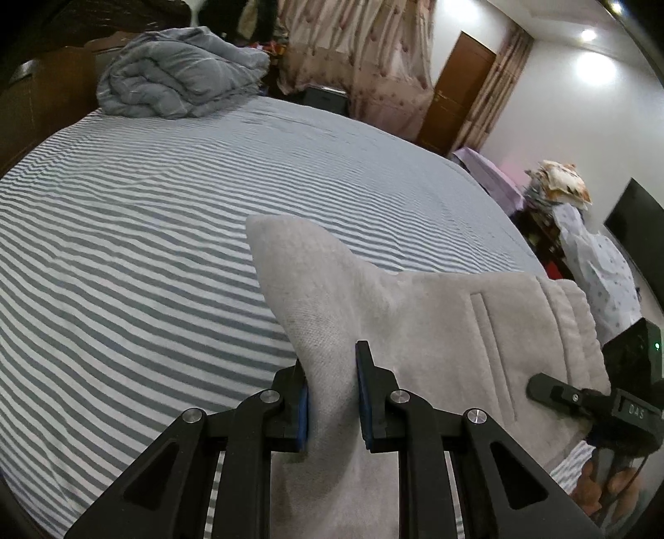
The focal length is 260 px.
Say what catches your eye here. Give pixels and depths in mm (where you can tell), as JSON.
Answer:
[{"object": "striped bed", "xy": [165, 248], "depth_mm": 272}, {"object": "grey fleece pants", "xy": [415, 331]}]

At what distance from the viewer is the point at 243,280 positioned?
281 millimetres

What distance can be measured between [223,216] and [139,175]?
223 millimetres

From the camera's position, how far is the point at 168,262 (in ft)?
0.86

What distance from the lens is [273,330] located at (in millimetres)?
254

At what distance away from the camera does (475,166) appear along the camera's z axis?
2.23 m

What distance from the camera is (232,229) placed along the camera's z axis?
33.0cm

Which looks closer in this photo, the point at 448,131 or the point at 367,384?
the point at 367,384

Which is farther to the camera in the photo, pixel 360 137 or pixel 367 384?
pixel 360 137

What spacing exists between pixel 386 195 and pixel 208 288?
47.2cm

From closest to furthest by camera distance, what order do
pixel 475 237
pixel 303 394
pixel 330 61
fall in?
pixel 303 394, pixel 475 237, pixel 330 61

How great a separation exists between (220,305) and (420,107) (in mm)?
3562

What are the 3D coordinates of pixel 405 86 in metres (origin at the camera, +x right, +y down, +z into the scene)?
(0.903, -2.446, 2.448)

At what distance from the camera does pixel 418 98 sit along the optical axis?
256.1 cm

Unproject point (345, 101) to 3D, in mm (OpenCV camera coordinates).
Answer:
(140, -2148, 2525)

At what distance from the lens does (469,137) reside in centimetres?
279.9

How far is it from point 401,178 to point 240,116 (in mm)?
581

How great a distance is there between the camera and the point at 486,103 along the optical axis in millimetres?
2371
